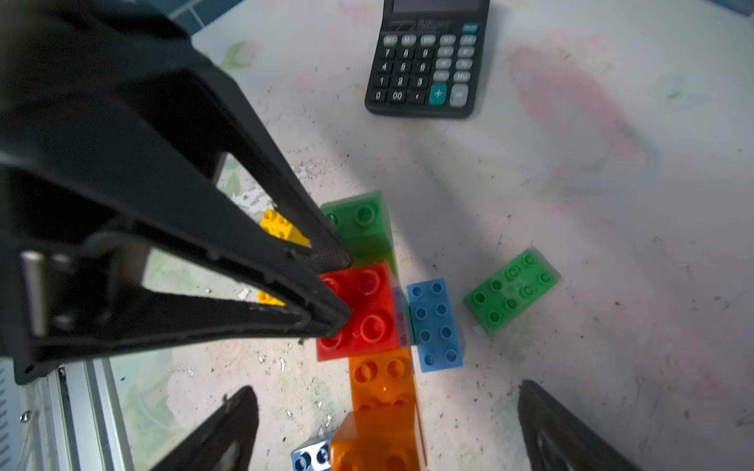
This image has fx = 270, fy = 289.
Input: Tool tip moves 0.05 m along its heading. Still short of the green oblong brick at (510, 290) afterwards?
Output: yes
Input: What is the distance that the fingertips are from the red brick at (366, 310) (m)?
Output: 0.03 m
Input: Sideways, where's the blue oblong brick at (434, 324) compared to the fingertips (m)?
Output: right 0.04 m
Input: If we only count the gripper's forward direction, how far is the blue oblong brick at (434, 324) from the fingertips (m)?
Output: 0.10 m
Input: What's the horizontal offset of the green oblong brick at (510, 290) from the tool tip in this view (m)?
Output: right 0.10 m
